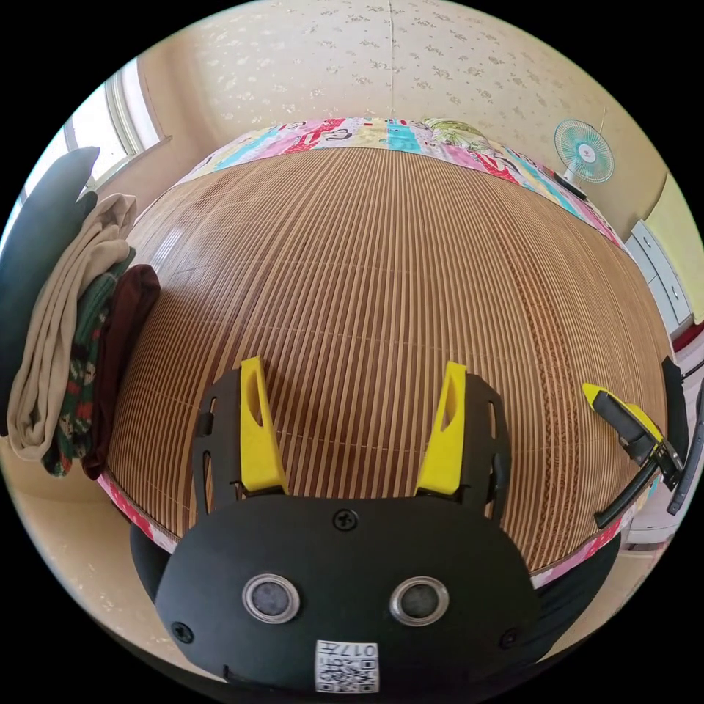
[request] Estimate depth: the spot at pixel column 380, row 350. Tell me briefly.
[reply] 185 millimeters.
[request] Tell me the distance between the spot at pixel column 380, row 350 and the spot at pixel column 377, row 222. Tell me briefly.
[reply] The distance is about 204 millimeters.
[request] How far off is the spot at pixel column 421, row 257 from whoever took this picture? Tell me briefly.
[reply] Looks like 232 millimeters.
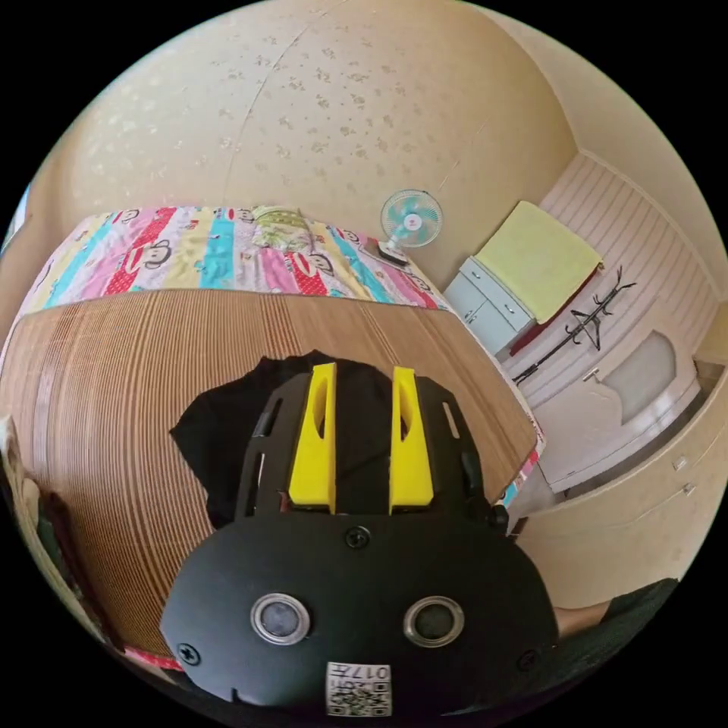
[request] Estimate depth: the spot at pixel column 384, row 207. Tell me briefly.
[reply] 1133 millimeters.
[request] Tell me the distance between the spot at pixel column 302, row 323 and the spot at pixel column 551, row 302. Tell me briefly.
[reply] The distance is about 2244 millimeters.
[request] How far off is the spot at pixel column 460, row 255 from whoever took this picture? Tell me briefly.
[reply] Looks like 1991 millimeters.
